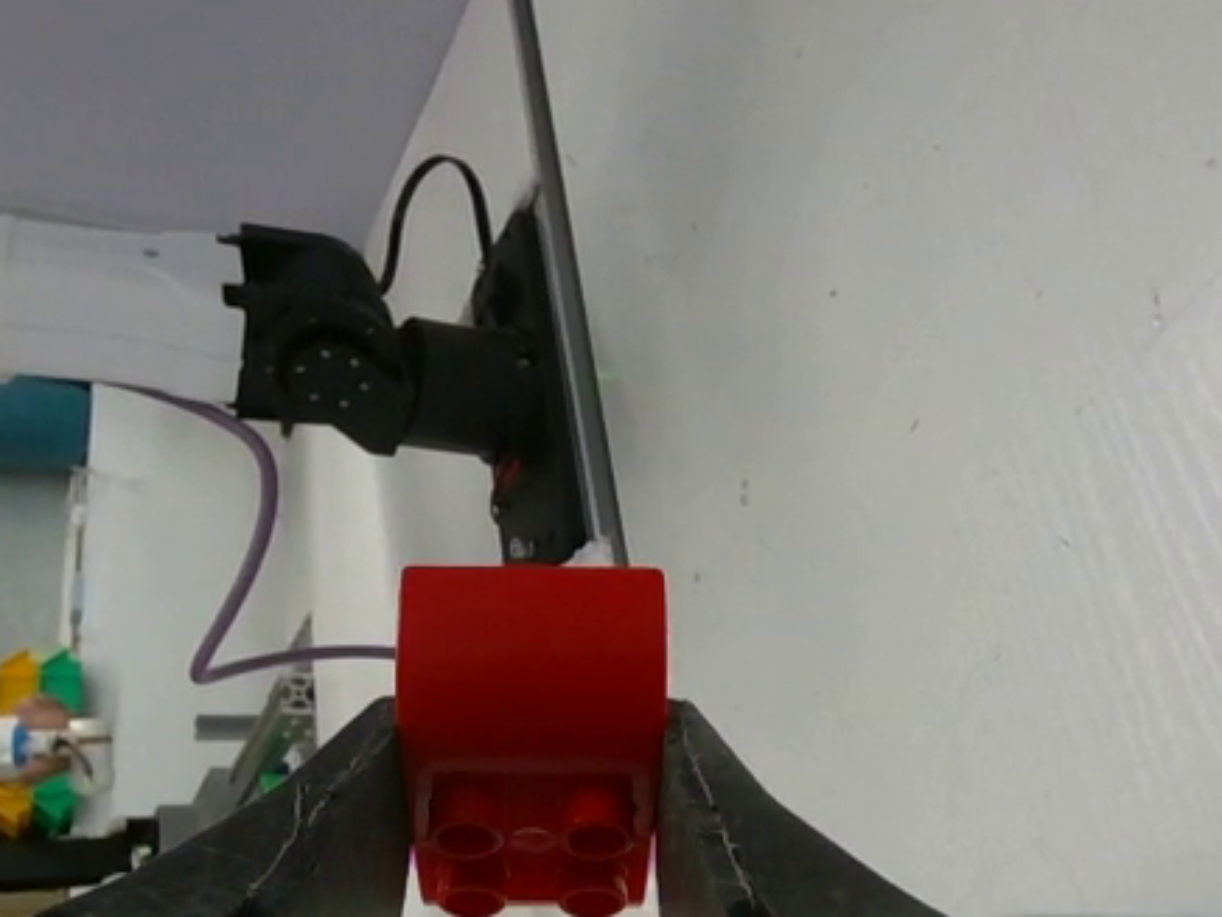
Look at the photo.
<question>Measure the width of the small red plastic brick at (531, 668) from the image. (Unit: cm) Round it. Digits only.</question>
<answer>3</answer>
